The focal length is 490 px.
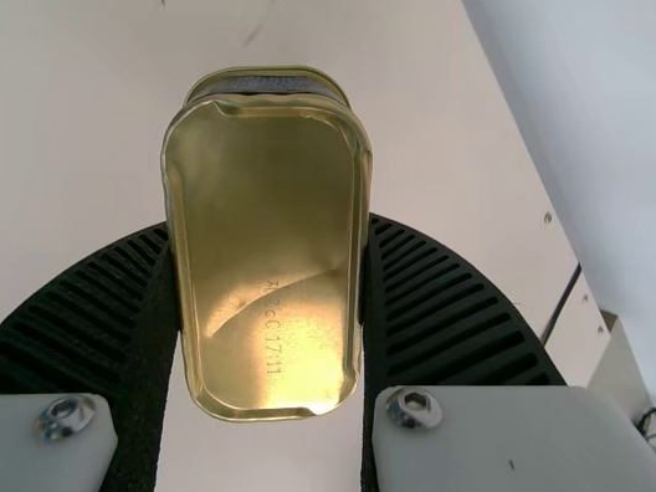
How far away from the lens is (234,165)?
0.350 ft

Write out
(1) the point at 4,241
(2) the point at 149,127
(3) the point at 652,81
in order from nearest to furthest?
(1) the point at 4,241 < (2) the point at 149,127 < (3) the point at 652,81

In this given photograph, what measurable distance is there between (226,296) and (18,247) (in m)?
0.208

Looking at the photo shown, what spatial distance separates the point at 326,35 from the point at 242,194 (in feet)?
0.955

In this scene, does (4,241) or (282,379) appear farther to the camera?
(4,241)

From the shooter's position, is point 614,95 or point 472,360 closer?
point 472,360

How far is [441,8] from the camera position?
43.4cm

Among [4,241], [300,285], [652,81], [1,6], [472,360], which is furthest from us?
[652,81]

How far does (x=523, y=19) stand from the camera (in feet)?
1.591

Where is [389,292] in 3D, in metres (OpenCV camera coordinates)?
(0.013, 0.010, 0.102)

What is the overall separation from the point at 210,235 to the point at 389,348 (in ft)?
0.162

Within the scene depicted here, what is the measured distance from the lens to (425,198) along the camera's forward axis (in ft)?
1.602

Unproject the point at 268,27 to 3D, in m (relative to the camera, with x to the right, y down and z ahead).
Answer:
(-0.041, -0.151, 0.327)

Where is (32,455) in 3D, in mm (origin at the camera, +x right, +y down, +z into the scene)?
(-37, 26, 60)

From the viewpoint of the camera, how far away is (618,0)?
419 millimetres

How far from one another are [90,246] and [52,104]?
8.5 cm

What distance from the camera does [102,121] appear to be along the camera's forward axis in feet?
0.897

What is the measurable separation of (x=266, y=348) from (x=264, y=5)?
0.274 metres

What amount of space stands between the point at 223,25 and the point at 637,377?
49.52 inches

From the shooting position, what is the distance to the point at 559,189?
71.2 centimetres

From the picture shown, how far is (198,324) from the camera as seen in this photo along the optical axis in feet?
0.392

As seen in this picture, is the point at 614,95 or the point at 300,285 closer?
the point at 300,285

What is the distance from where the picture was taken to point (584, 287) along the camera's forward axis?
2.673 ft
